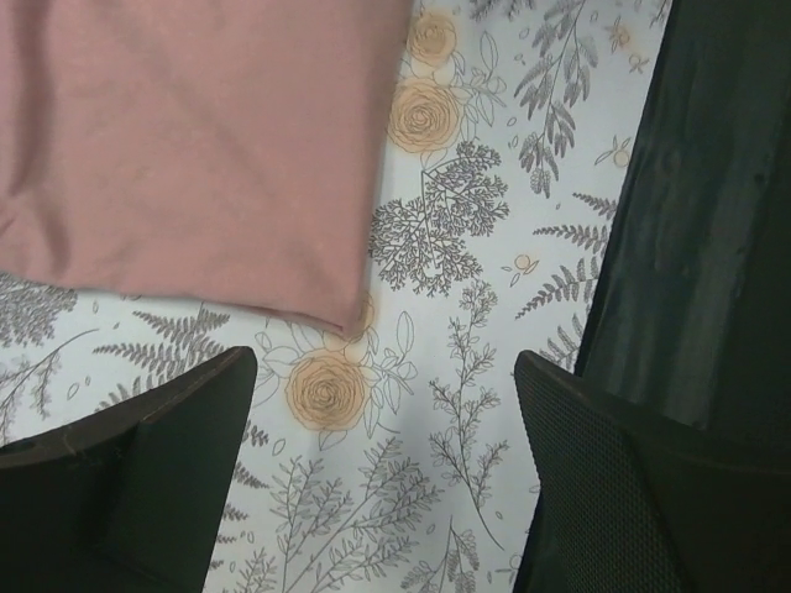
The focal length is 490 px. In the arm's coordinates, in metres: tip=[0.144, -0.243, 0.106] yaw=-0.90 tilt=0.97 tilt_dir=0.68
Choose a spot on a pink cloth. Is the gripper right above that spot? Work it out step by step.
Pink cloth: at (190, 142)
Spot straight below the gripper: (385, 354)
Error right in the picture ≈ -0.097 m
Error up in the picture ≈ 0.104 m
Picture right, in the arm's axes = (cos(yaw), sin(yaw)) = (cos(-0.90), sin(-0.90)) = (0.622, -0.783)
Picture up, in the arm's axes = (-sin(yaw), cos(yaw)) = (0.783, 0.622)
Move = error right × picture right + error up × picture up = -0.097 × (0.622, -0.783) + 0.104 × (0.783, 0.622) = (0.021, 0.141) m
Target = tip + move = (0.144, -0.243) + (0.021, 0.141) = (0.165, -0.102) m
Length of the move = √(0.021² + 0.141²) = 0.143 m
Lined up (within 0.02 m)? 0.143 ≥ 0.02, so no
